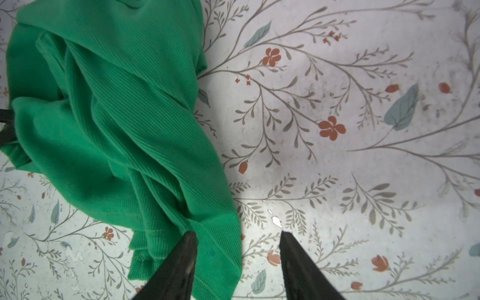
lateral delta fingertips to the green cloth located at (x=105, y=61)
A. left by 3.4 inches
B. right by 3.4 inches
A
The green cloth located at (x=105, y=61): still ahead of the fingertips after they advance 1 inch in the direction they face?
A. No
B. Yes
B
For the green cloth located at (x=105, y=61), give the up-or-down offset from the gripper's boresight in the wrist image.
A. down by 3.3 inches
B. up by 3.3 inches
B
